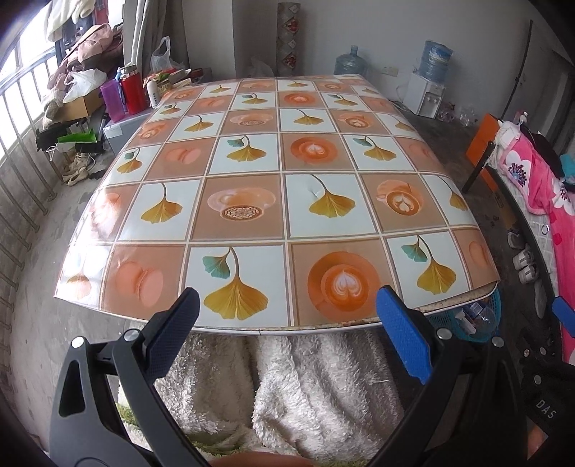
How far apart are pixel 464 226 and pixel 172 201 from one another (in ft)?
1.235

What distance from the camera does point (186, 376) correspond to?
16.1cm

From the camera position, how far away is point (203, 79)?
0.797m

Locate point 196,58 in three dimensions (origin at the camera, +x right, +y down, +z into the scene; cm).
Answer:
(-54.5, -100.5, 93.3)

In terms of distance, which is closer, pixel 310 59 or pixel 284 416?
pixel 284 416

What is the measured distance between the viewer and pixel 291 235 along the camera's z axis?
0.723 feet

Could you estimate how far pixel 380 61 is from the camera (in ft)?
4.635

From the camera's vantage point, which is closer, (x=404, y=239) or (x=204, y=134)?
(x=404, y=239)

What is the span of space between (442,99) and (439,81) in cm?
19.6

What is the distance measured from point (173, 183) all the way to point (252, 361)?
245mm

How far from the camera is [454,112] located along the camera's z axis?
5.384ft

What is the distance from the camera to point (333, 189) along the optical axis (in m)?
0.260

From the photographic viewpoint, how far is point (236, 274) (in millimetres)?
193

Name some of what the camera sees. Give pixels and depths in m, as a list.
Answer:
- tabletop [251, 201]: 0.244 m

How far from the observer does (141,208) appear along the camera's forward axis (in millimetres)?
232

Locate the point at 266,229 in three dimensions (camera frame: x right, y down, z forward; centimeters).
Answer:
(-2.2, 0.1, 22.4)

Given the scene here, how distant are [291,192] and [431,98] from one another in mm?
2106

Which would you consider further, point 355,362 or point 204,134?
point 204,134
